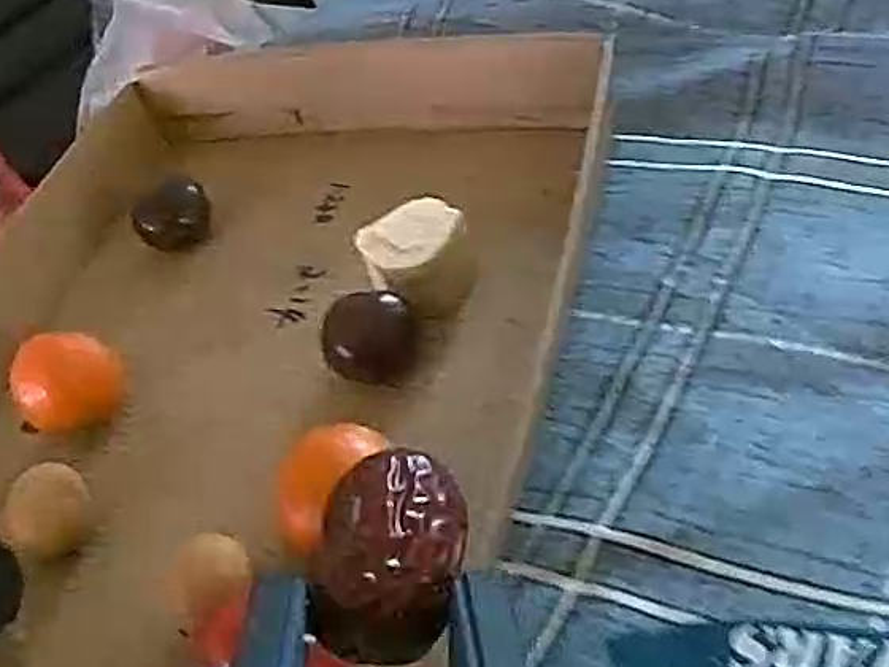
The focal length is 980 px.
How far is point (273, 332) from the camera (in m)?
0.312
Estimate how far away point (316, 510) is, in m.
0.226
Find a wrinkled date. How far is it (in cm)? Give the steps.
Position in the image: (394, 534)
Opposite edges: (359, 660), (415, 450)
Apparent size = √((415 − 359)² + (660 − 450)²) = 217 px
Physical size ≈ 3.0 cm
Depth = focal length × physical size ÷ apparent size = 980 × 3.0 ÷ 217 = 13.5 cm
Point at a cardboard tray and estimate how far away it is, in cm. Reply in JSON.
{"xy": [305, 140], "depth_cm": 38.3}
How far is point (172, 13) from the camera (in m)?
0.864
